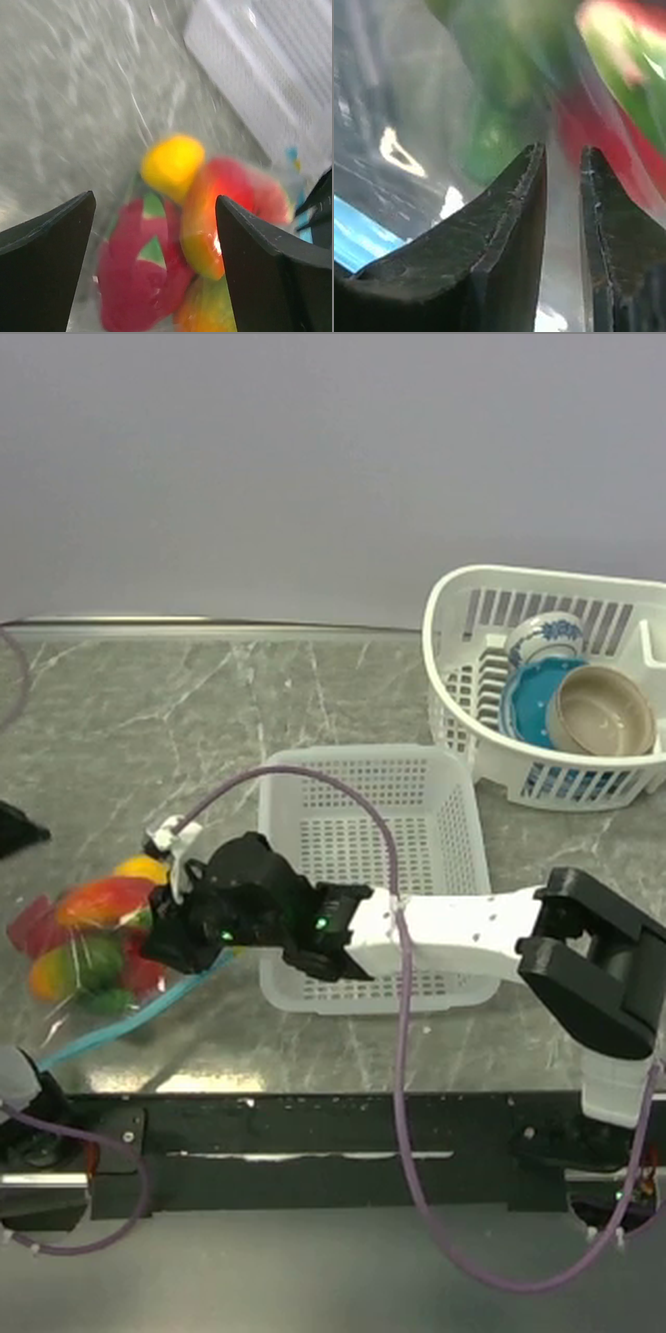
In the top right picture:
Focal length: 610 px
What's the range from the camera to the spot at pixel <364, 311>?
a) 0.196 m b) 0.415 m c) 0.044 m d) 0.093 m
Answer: c)
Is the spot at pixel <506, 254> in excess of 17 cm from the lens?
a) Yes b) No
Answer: b)
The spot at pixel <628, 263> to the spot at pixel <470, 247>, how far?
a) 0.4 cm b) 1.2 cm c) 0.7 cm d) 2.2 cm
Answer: d)
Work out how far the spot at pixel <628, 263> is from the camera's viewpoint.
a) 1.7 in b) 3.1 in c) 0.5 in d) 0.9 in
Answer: b)
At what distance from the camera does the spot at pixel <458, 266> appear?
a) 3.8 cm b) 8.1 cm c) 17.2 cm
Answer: b)
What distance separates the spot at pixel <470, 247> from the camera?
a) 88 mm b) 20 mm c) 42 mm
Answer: a)
